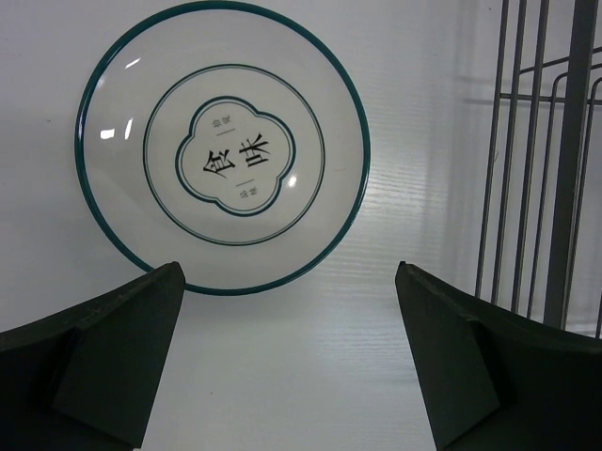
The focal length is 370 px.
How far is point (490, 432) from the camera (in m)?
0.077
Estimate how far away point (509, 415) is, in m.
0.069
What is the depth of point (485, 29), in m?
0.253
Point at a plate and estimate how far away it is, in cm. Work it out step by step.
Position in the image: (222, 141)
Opposite edges: (87, 87), (359, 206)
Span in the image = sqrt((359 - 87)**2 + (206 - 87)**2) = 297 px
Actual span ~ 18.1 cm
Depth = focal length * actual span / span in the image = 370 * 18.1 / 297 = 22.5 cm
